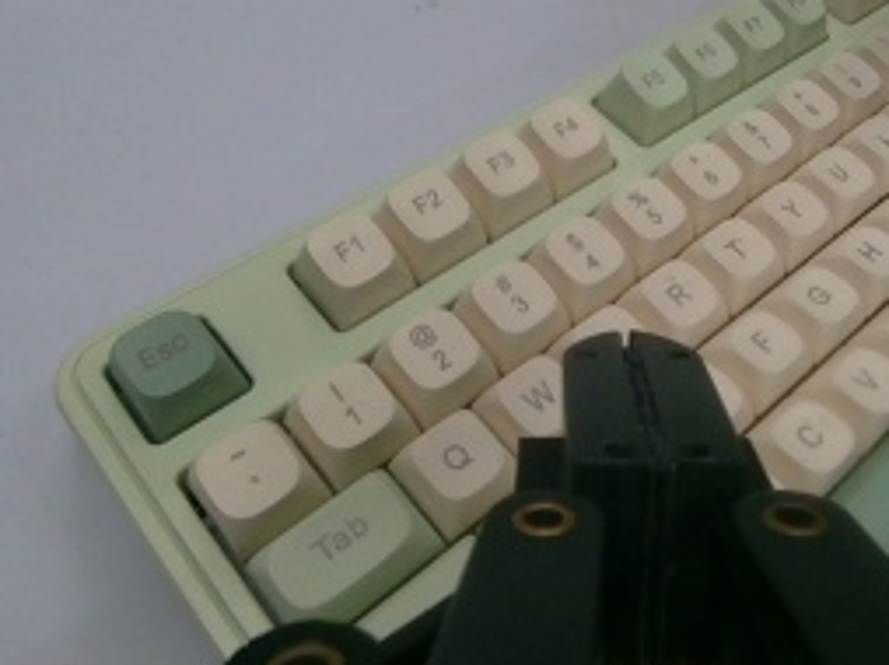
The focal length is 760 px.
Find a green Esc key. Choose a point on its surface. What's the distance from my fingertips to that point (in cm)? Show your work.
Where the fingertips would meet: pixel (611, 404), depth ≈ 11.4 cm
Green Esc key: pixel (176, 376), depth ≈ 13.0 cm
Ahead = object depth - fingertip depth = 13.0 - 11.4 = 1.6 cm
Right of the fingertips ≈ -7.3 cm
Down from the fingertips ≈ -0.4 cm
Total distance = sqrt(ahead^2 + right^2 + down^2) = sqrt(1.6^2 + (-7.3)^2 + (-0.4)^2) = 7.5 cm
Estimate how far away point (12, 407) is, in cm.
16.6
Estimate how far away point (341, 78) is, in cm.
23.4
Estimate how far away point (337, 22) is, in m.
0.251
